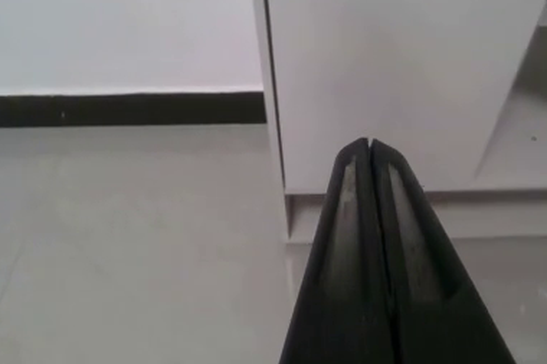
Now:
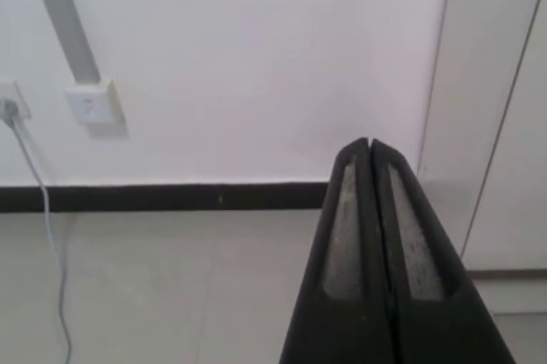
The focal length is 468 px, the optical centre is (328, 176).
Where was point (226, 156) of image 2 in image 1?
[47, 60]
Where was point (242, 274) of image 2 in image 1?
[72, 199]
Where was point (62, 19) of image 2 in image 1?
out of view
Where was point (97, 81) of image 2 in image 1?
out of view
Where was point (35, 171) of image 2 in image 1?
out of view
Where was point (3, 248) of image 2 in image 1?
out of view
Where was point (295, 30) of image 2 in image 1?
out of view
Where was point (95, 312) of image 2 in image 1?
out of view
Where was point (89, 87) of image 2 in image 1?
out of view
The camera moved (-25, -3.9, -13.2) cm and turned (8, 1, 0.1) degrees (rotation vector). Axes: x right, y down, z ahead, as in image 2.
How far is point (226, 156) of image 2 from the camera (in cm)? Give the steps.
In image 1: (47, 60)
Lens distortion: small
Corrected for the turn = (47, 60) rotated by (-8, -1, -0.1) degrees = (43, 127)
Parallax in x = 43 − 226 = -183 px
Pixels from centre = 43 − 328 = -285 px
Depth = (focal length × move right − pixels from centre × move ahead) / parallax = (468 × (-25) − (-285) × (-13.2)) / (-183) = (-11700 − 3762) / (-183) = -15462 / (-183) = 84.5 cm
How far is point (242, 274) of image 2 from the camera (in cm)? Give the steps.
In image 1: (72, 199)
Lens distortion: small
Corrected for the turn = (72, 199) rotated by (-8, -1, -0.1) degrees = (57, 266)
Parallax in x = 57 − 242 = -185 px
Pixels from centre = 57 − 328 = -271 px
Depth = (focal length × move right − pixels from centre × move ahead) / parallax = (468 × (-25) − (-271) × (-13.2)) / (-185) = (-11700 − 3577.2) / (-185) = -15277.2 / (-185) = 82.6 cm
